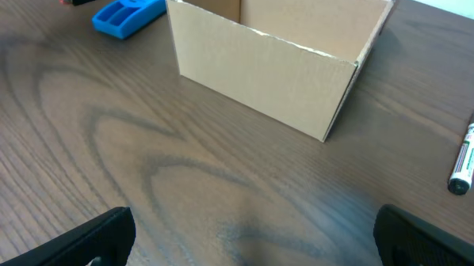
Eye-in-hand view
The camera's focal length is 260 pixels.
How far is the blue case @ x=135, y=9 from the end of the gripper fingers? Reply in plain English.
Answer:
Measured at the fingertips, my distance to the blue case @ x=135, y=9 is 384 millimeters.
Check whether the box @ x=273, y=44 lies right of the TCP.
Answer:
Yes
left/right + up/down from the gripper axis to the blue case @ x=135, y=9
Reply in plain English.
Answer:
The sideways and vertical offset from the gripper's axis to the blue case @ x=135, y=9 is 170 millimeters left and 78 millimeters up.
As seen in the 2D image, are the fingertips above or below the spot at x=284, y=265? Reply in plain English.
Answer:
The fingertips appear above the spot at x=284, y=265 in the 2D image.
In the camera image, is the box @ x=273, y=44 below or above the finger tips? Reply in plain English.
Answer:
In the camera image, the box @ x=273, y=44 is above the finger tips.
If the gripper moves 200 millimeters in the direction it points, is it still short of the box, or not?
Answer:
No
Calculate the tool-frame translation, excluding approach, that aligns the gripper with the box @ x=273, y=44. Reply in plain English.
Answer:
Aligning the claw with the box @ x=273, y=44 in gripper coordinates takes 18 millimeters right and 48 millimeters up.
